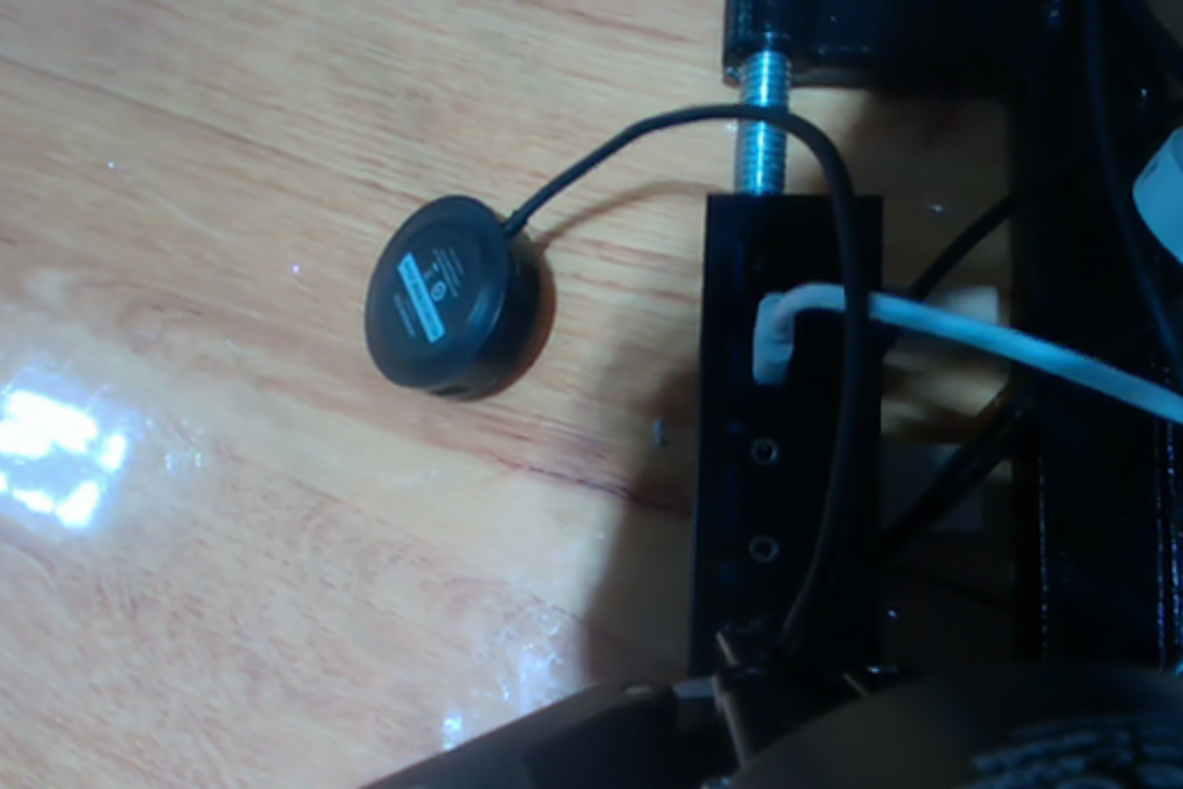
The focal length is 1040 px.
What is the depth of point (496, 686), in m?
0.316
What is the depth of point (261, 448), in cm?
34.0
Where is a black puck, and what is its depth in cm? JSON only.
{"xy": [455, 280], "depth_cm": 30.7}
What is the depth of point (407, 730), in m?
0.316
